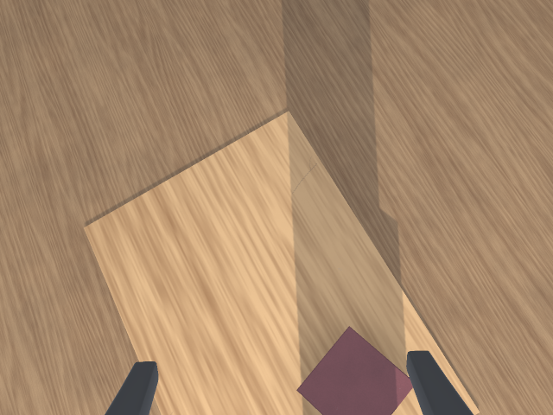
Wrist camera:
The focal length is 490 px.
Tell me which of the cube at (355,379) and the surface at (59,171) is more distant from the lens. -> surface at (59,171)
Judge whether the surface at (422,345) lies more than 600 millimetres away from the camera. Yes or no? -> no
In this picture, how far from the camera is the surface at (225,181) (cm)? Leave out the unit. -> 44.8
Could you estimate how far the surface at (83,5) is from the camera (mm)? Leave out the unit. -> 535
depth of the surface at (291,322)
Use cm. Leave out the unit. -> 40.3
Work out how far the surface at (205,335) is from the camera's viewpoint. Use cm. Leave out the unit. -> 41.1
